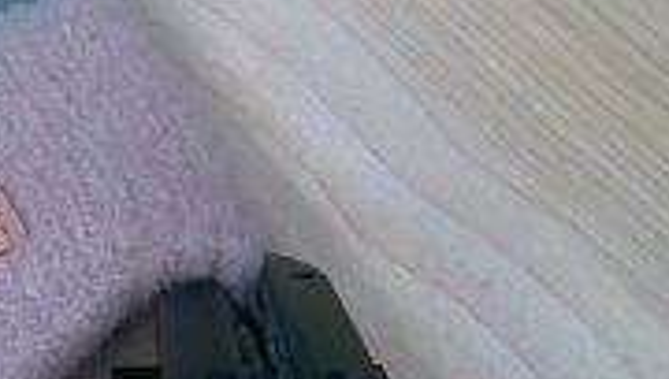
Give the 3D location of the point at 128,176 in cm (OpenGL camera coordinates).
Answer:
(-2.8, 0.2, -10.7)

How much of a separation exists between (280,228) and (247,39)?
4.3 cm

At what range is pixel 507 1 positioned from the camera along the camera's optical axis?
18.5cm

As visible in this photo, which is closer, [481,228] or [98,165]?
[98,165]

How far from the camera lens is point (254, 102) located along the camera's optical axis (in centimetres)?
16.9

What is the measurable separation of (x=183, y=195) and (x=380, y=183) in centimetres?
6.5

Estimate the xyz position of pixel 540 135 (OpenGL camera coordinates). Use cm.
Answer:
(4.0, 1.0, -17.4)

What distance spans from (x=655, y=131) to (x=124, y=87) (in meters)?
0.110

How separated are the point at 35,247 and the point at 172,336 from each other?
0.087ft

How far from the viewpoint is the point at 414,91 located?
0.174 meters

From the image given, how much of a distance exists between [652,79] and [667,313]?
4.9 centimetres

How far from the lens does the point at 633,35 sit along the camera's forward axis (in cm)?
18.6

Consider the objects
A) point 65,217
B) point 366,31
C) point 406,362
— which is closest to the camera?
point 65,217

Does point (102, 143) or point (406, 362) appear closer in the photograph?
point (102, 143)

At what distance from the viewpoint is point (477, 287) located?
160mm

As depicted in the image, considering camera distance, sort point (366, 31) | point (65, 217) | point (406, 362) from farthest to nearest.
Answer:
point (366, 31), point (406, 362), point (65, 217)

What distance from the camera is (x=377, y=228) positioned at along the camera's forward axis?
162 mm

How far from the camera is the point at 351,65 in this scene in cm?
17.5

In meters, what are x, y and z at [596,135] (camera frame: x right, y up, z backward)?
(0.050, 0.010, -0.176)

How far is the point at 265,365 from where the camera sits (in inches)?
3.42

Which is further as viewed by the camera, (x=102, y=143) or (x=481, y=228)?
(x=481, y=228)

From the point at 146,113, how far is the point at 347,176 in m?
0.057

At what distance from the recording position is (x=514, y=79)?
0.178m
